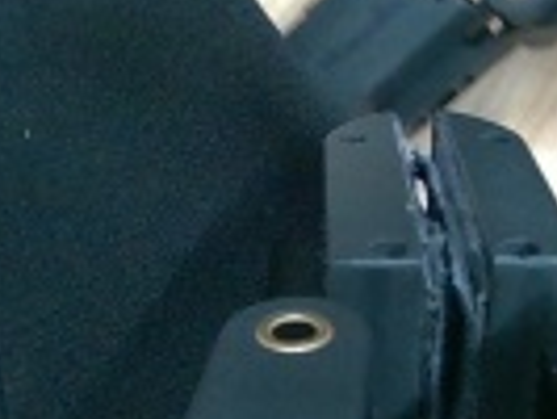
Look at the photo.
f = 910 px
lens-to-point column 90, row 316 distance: 14.4 cm.
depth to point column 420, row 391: 8.6 cm.
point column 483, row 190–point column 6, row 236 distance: 8.6 cm.
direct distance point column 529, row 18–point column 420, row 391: 7.5 cm.
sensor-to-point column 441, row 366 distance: 8.9 cm.
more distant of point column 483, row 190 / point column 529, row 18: Point column 529, row 18.
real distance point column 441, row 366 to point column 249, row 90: 8.7 cm.
